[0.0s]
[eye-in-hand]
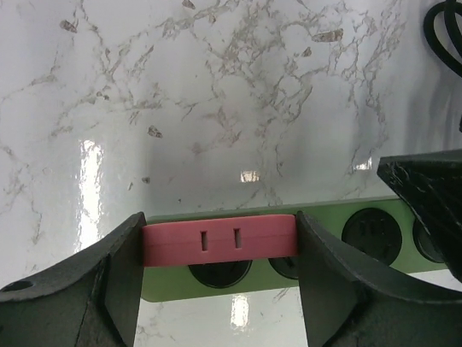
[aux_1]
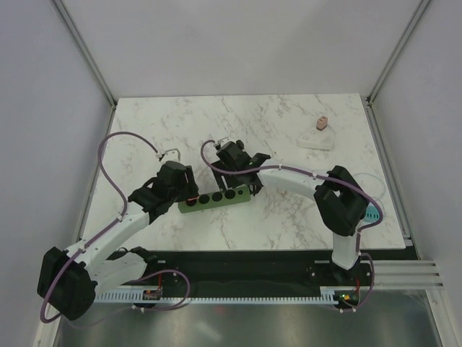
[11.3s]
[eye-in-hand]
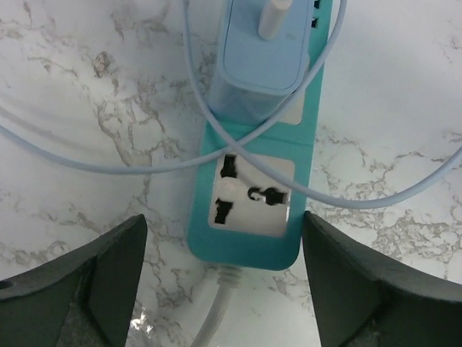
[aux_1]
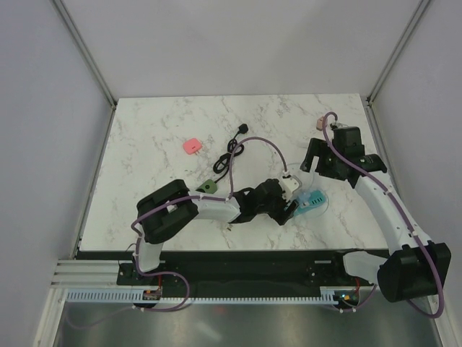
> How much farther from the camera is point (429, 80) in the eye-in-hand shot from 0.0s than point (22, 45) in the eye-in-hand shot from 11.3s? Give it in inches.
4.5
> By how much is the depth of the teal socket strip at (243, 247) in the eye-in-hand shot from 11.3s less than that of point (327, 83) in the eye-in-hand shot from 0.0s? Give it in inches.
4.7
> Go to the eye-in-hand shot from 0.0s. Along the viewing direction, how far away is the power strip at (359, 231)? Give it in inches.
7.5
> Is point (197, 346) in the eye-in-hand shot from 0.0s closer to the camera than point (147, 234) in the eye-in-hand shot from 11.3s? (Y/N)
N
